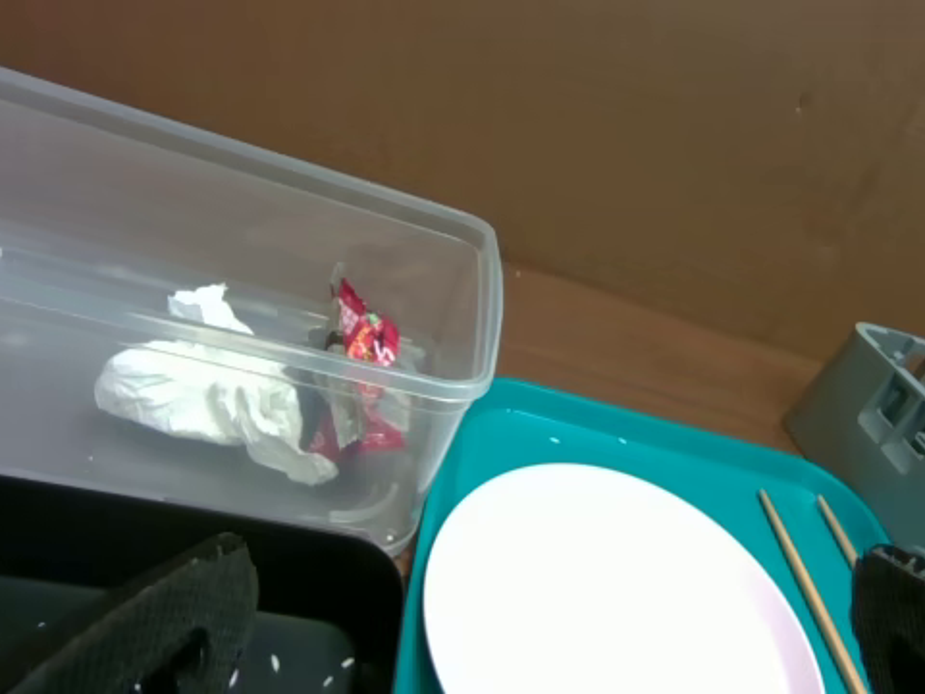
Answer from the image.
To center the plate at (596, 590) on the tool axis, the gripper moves 2 centimeters to the right and 16 centimeters down.
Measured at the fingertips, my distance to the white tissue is 24 centimeters.
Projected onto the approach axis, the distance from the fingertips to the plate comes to 15 centimeters.
